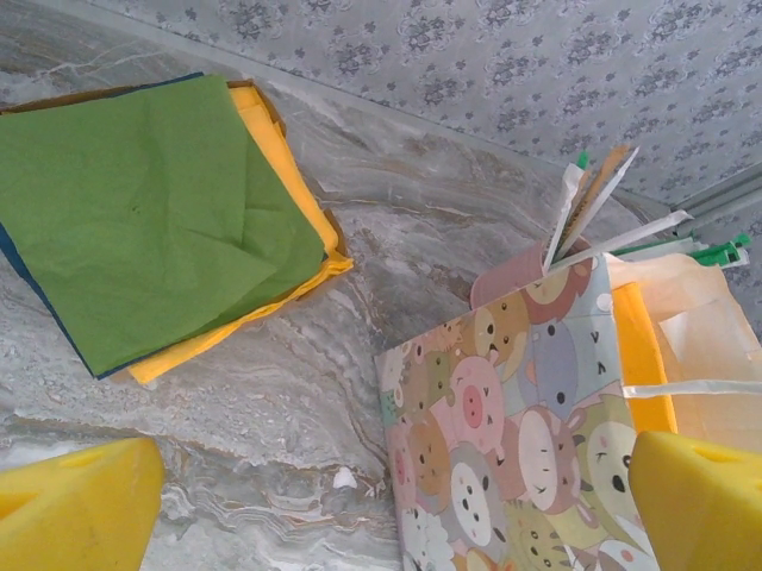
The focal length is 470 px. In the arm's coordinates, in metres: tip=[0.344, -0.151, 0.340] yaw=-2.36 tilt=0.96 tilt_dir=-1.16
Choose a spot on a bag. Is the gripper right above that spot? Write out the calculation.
Bag: pixel (524, 441)
Spot straight below the gripper: (200, 483)
Error right in the image ~ 0.144 m
Error up in the image ~ 0.020 m
Image right, in the arm's axes = (cos(yaw), sin(yaw)) = (cos(-2.36), sin(-2.36)) = (-0.710, -0.704)
Image up, in the arm's axes = (-sin(yaw), cos(yaw)) = (0.704, -0.710)
Move = error right * image right + error up * image up = 0.144 * (-0.710, -0.704) + 0.020 * (0.704, -0.710) = (-0.088, -0.116) m
New position = tip + move = (0.344, -0.151) + (-0.088, -0.116) = (0.256, -0.267) m
Distance to move = sqrt((-0.088)**2 + (-0.116)**2) = 0.146 m
Lined up (within 0.02 m)? 0.146 >= 0.02, so no
